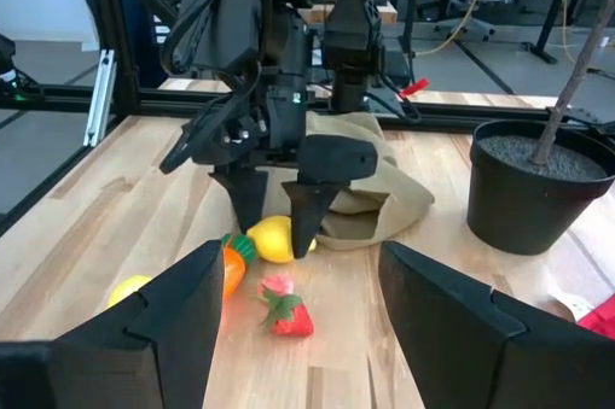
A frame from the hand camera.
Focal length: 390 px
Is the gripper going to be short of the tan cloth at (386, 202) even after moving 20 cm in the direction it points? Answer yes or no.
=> yes
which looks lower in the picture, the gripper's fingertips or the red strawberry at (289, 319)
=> The red strawberry at (289, 319) is lower in the picture.
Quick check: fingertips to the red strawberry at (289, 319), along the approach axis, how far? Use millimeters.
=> Roughly 140 mm.
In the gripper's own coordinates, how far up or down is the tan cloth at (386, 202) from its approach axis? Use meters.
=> Go 0.082 m down.
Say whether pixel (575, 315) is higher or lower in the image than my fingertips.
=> Pixel (575, 315) is lower in the image.
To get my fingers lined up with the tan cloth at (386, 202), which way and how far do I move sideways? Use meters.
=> Approximately 0.092 m to the right.
